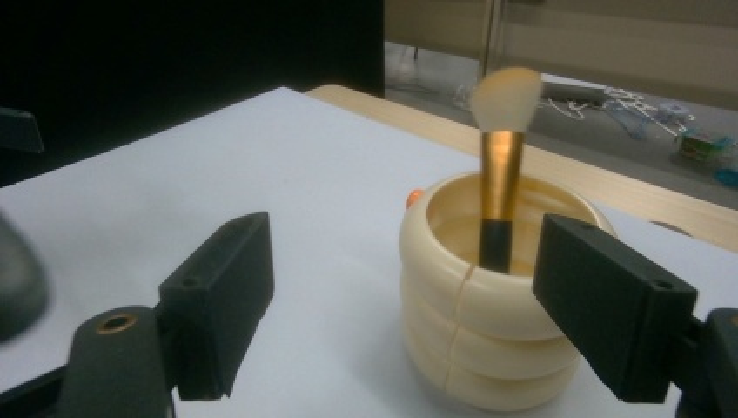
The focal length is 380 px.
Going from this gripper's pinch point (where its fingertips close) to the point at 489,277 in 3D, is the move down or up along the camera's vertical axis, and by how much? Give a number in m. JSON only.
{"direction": "down", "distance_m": 0.022}

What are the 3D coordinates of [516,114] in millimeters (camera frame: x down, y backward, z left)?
(-48, -193, -75)

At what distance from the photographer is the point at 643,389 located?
0.070 meters

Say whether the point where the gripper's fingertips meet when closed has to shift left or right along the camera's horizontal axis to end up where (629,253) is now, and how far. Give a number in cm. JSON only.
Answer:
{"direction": "right", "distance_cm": 4.5}

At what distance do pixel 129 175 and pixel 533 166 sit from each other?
18.12 inches

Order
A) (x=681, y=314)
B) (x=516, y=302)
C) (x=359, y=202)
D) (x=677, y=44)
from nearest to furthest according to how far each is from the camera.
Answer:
(x=681, y=314), (x=516, y=302), (x=359, y=202), (x=677, y=44)

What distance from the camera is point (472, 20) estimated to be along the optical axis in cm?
162.7

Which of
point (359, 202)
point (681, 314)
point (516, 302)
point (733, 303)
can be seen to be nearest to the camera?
point (681, 314)

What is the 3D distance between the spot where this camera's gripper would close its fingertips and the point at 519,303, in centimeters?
7.3

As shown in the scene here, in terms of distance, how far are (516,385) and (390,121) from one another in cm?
41.9

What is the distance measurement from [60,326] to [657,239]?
1.506ft

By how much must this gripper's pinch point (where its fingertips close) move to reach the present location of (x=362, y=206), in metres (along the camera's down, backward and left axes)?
(-0.009, -0.246, 0.014)

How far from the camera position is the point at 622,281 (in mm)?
71

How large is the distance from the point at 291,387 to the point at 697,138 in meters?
2.024

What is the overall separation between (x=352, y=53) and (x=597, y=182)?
0.984m

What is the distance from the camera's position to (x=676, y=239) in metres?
0.303

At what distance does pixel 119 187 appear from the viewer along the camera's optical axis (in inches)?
16.02

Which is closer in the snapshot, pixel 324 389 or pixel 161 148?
pixel 324 389

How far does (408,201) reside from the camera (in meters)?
0.210

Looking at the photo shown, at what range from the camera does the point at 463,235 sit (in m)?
0.237

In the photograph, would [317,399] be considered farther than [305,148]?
No

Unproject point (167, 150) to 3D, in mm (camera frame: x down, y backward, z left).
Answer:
(-72, -467, 248)

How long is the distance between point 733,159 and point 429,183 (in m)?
1.850

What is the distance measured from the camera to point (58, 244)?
0.337 metres

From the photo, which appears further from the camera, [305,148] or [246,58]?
[246,58]

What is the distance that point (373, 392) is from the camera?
0.219 metres

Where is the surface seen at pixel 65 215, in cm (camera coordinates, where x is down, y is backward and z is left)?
(0.6, -37.2, 30.0)
